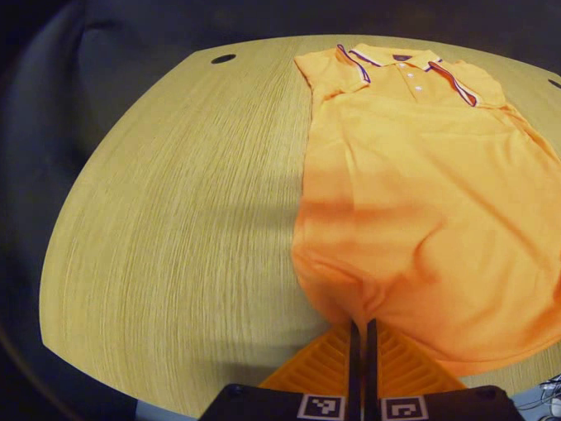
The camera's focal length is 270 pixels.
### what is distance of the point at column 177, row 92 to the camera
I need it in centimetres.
approximately 41.2cm

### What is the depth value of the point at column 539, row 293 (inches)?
approximately 4.3in

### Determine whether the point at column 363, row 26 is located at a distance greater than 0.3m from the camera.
yes

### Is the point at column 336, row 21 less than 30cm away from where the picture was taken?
no

